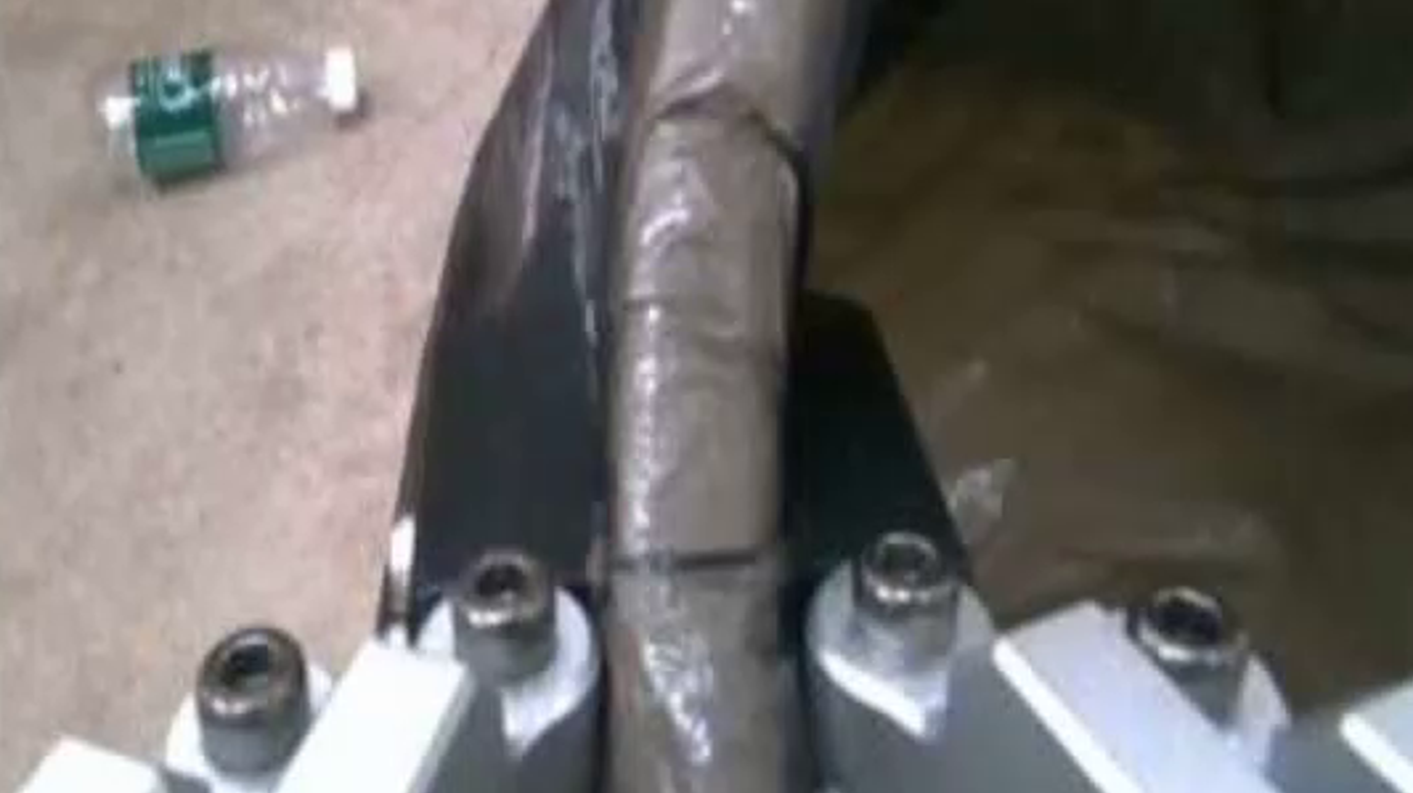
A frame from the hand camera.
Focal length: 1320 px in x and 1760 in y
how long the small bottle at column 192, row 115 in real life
16.2 cm
